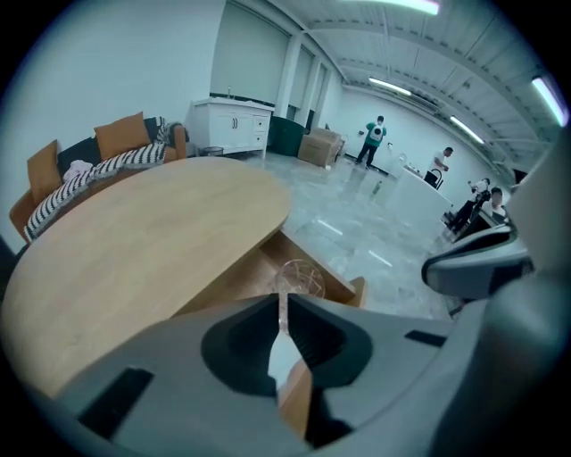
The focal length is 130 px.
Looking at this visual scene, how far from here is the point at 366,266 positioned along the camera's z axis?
0.806 meters

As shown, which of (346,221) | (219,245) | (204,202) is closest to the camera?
(219,245)

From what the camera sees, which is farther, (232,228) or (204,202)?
(204,202)

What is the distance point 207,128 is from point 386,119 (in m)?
5.696

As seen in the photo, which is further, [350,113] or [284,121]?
[350,113]

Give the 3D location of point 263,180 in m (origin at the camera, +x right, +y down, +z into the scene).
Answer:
(-0.058, -0.137, 0.371)

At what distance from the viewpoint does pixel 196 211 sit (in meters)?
0.230

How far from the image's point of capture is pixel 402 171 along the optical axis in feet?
4.265

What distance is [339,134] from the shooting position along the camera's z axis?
7.622ft

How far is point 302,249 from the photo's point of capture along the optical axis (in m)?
0.295

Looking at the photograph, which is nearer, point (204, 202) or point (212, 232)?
point (212, 232)

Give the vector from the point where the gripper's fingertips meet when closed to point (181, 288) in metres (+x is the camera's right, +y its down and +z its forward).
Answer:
(-0.130, 0.019, 0.020)

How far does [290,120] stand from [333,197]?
5.316ft

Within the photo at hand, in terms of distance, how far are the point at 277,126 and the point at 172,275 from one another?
273.8cm

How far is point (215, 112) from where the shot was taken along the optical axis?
3.541 feet

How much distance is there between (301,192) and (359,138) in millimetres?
4853

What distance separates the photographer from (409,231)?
4.314ft

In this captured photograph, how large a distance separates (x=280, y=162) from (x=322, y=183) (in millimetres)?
844

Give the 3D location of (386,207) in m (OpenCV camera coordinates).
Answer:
(1.422, -0.290, 1.593)

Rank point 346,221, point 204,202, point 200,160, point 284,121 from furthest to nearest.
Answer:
point 284,121 → point 346,221 → point 200,160 → point 204,202

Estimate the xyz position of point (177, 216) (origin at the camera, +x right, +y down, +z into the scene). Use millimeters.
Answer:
(-196, -22, 210)

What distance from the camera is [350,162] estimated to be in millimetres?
3561

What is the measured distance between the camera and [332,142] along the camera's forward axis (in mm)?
2210

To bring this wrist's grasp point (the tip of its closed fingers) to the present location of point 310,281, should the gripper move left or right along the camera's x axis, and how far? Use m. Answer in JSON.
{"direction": "right", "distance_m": 0.054}

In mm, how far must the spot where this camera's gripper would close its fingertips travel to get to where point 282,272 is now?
205

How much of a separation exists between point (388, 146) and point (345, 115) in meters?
1.963

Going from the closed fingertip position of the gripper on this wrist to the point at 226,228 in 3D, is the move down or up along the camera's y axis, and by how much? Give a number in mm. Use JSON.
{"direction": "up", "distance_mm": 54}
